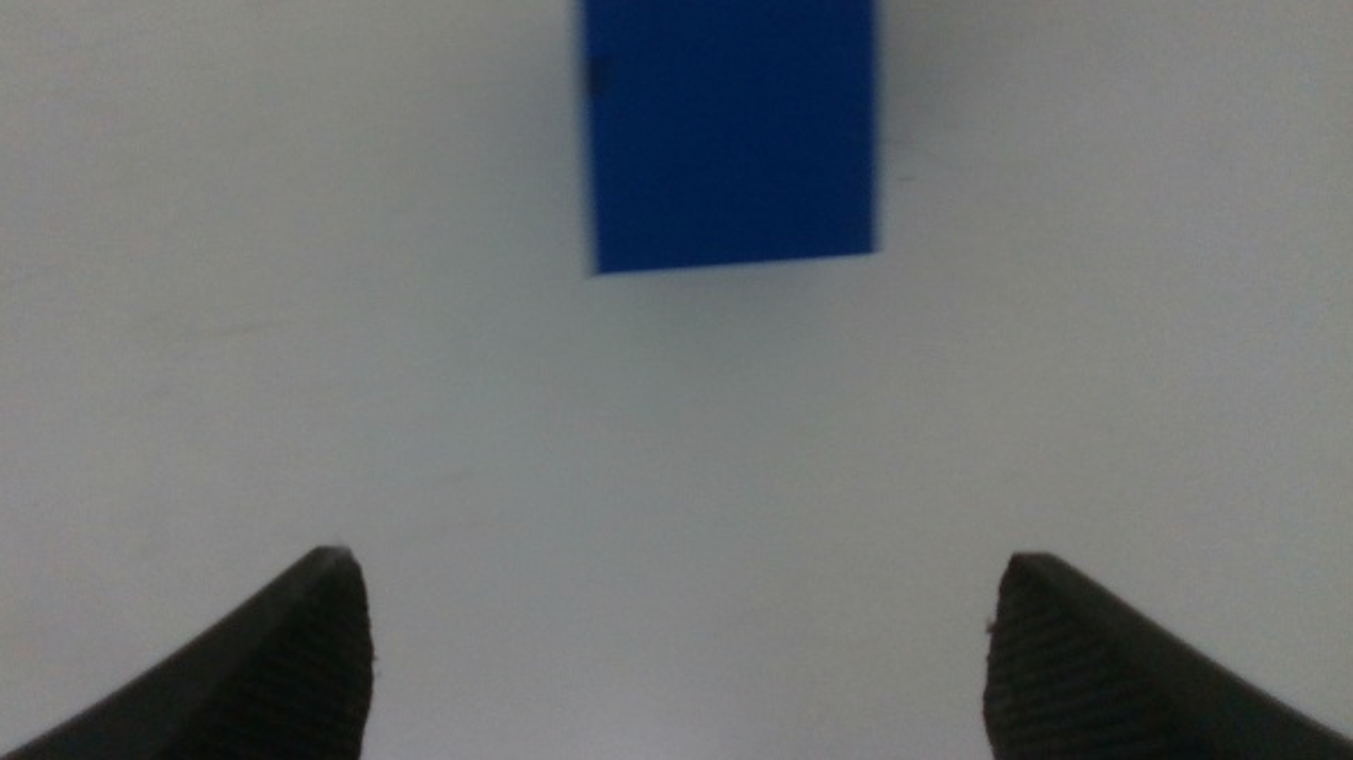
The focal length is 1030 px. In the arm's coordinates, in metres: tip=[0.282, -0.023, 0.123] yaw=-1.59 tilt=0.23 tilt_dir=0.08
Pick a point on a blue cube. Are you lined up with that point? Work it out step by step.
Blue cube: pixel (726, 39)
Going straight down, the gripper lands at: (660, 436)
Error right in the picture ≈ 0.010 m
Error up in the picture ≈ 0.077 m
Picture right, in the arm's axes = (cos(yaw), sin(yaw)) = (cos(-1.59), sin(-1.59)) = (-0.019, -1.000)
Picture up, in the arm's axes = (-sin(yaw), cos(yaw)) = (1.000, -0.019)
Move = error right × picture right + error up × picture up = 0.010 × (-0.019, -1.000) + 0.077 × (1.000, -0.019) = (0.077, -0.011) m
Target = tip + move = (0.282, -0.023) + (0.077, -0.011) = (0.359, -0.034) m
Length of the move = √(0.077² + (-0.011)²) = 0.078 m
Lined up (within 0.02 m)? 0.078 ≥ 0.02, so no
